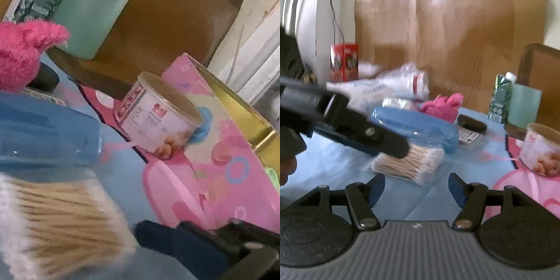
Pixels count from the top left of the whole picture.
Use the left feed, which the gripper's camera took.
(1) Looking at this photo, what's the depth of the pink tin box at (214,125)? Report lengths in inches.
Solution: The camera is 14.6 in from the pink tin box at (214,125).
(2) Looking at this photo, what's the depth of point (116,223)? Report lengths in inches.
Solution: The camera is 7.0 in from point (116,223).
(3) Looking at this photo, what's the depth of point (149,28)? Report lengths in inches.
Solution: The camera is 20.7 in from point (149,28).
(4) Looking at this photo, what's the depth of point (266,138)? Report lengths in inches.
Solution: The camera is 25.6 in from point (266,138).
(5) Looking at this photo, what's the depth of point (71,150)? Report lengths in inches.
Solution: The camera is 7.2 in from point (71,150).
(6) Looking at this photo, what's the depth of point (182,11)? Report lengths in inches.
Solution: The camera is 21.0 in from point (182,11).
